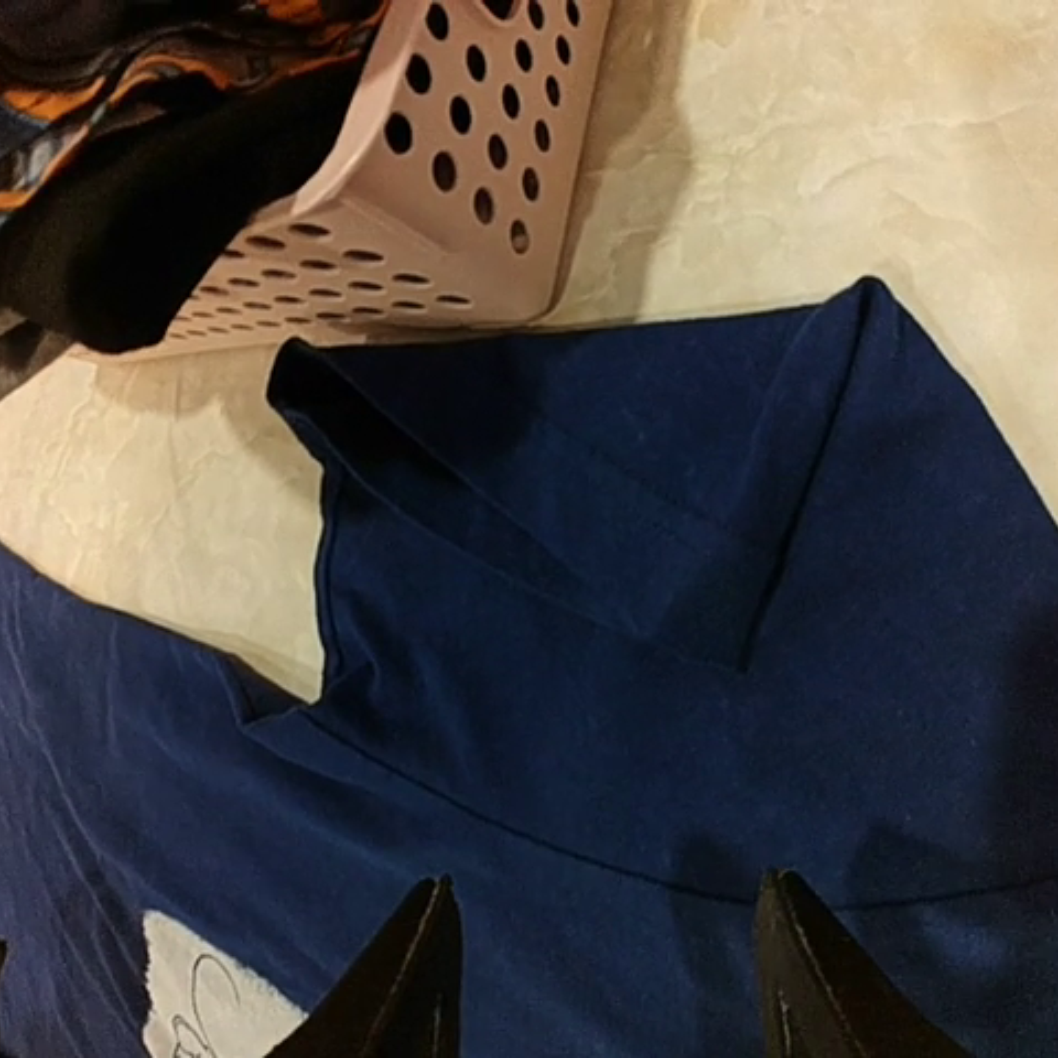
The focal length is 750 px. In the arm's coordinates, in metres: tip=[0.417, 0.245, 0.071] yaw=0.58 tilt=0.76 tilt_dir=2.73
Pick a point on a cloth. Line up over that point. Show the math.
Cloth: pixel (9, 148)
Spot straight below the gripper: (741, 826)
Offset right in the image: about -0.073 m
Offset up in the image: about 0.116 m
Image right, in the arm's axes = (cos(yaw), sin(yaw)) = (cos(0.58), sin(0.58)) = (0.836, 0.548)
Image up, in the arm's axes = (-sin(yaw), cos(yaw)) = (-0.548, 0.836)
Move = offset right * image right + offset up * image up = -0.073 * (0.836, 0.548) + 0.116 * (-0.548, 0.836) = (-0.125, 0.057) m
Goal = tip + move = (0.417, 0.245) + (-0.125, 0.057) = (0.292, 0.302) m
Length of the move = sqrt((-0.125)^2 + 0.057^2) = 0.137 m
Lined up before the move (within 0.02 m)? 0.137 >= 0.02, so no
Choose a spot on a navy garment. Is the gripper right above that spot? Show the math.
Navy garment: pixel (699, 607)
Spot straight below the gripper: (741, 826)
Offset right in the image: about -0.005 m
Offset up in the image: about 0.046 m
Image right, in the arm's axes = (cos(yaw), sin(yaw)) = (cos(0.58), sin(0.58)) = (0.836, 0.548)
Image up, in the arm's axes = (-sin(yaw), cos(yaw)) = (-0.548, 0.836)
Move = offset right * image right + offset up * image up = -0.005 * (0.836, 0.548) + 0.046 * (-0.548, 0.836) = (-0.029, 0.036) m
Goal = tip + move = (0.417, 0.245) + (-0.029, 0.036) = (0.388, 0.281) m
Length of the move = sqrt((-0.029)^2 + 0.036^2) = 0.046 m
Lined up (within 0.02 m)? 0.046 >= 0.02, so no
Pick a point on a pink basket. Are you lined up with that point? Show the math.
Pink basket: pixel (430, 219)
Spot straight below the gripper: (741, 826)
Offset right in the image: about -0.039 m
Offset up in the image: about 0.121 m
Image right, in the arm's axes = (cos(yaw), sin(yaw)) = (cos(0.58), sin(0.58)) = (0.836, 0.548)
Image up, in the arm's axes = (-sin(yaw), cos(yaw)) = (-0.548, 0.836)
Move = offset right * image right + offset up * image up = -0.039 * (0.836, 0.548) + 0.121 * (-0.548, 0.836) = (-0.099, 0.080) m
Goal = tip + move = (0.417, 0.245) + (-0.099, 0.080) = (0.318, 0.325) m
Length of the move = sqrt((-0.099)^2 + 0.080^2) = 0.127 m
Lined up (within 0.02 m)? 0.127 >= 0.02, so no
